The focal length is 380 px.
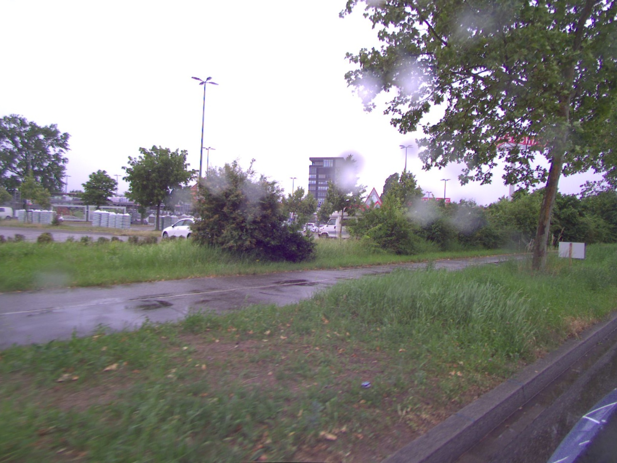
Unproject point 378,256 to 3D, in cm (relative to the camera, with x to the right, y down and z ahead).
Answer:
(295, 100, 1638)

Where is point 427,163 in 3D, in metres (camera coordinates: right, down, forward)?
(3.97, -2.19, 13.10)

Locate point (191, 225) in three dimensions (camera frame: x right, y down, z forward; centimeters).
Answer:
(-396, -18, 1268)

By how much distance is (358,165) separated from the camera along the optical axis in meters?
28.1

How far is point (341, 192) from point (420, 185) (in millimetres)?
9248

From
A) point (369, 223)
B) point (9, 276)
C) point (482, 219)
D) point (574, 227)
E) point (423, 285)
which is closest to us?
point (423, 285)

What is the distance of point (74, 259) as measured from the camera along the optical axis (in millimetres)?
10366

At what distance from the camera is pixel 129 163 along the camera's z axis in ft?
102

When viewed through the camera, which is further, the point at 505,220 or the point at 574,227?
the point at 574,227

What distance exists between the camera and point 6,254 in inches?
414

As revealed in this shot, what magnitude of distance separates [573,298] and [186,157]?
101ft

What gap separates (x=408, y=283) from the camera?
5.96 metres

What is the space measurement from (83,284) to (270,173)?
739cm

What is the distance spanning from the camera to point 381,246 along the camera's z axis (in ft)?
61.0

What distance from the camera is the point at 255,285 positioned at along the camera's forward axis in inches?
352

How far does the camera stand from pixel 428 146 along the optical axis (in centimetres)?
1279

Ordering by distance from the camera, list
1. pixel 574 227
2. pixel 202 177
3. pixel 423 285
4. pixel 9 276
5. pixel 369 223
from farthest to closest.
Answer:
1. pixel 574 227
2. pixel 369 223
3. pixel 202 177
4. pixel 9 276
5. pixel 423 285

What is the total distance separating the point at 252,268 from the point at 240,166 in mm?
4428

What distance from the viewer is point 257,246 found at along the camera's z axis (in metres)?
13.3

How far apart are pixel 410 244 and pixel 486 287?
1301 cm

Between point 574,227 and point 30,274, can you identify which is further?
point 574,227

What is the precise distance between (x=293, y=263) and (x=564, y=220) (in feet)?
98.2

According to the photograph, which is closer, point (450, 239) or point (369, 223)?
point (369, 223)
